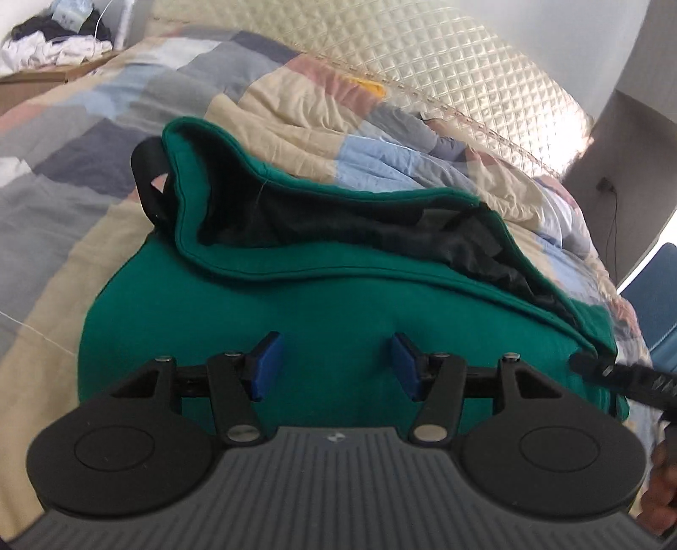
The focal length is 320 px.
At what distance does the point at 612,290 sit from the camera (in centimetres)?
79.8

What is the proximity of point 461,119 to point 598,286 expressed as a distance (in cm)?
73.9

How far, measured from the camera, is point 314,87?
634 mm

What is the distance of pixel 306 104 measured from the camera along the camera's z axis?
618 millimetres

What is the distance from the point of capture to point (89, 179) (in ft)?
0.940

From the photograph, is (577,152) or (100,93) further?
(577,152)

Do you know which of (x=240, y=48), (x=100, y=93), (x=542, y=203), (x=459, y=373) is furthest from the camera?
(x=542, y=203)

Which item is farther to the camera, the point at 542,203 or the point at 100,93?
the point at 542,203

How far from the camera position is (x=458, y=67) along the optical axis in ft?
2.857

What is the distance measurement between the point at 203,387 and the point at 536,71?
1.371 metres

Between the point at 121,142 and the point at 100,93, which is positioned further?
the point at 100,93

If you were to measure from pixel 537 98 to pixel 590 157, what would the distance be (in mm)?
544

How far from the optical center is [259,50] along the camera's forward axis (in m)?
0.611

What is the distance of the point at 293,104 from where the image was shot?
60.6 cm

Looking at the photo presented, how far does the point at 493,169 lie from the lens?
760mm

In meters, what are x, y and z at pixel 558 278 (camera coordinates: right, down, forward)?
(0.537, 0.022, 0.648)

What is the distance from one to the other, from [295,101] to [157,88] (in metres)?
0.292

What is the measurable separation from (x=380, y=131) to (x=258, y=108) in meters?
0.259

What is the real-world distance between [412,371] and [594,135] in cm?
169.9

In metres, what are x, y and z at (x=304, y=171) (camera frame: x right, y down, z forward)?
(-0.053, -0.152, 0.478)

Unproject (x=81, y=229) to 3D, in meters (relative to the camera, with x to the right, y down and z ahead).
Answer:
(-0.253, -0.040, 0.238)

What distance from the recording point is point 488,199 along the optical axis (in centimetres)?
69.9

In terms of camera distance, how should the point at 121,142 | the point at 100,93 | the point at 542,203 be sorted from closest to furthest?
the point at 121,142 → the point at 100,93 → the point at 542,203
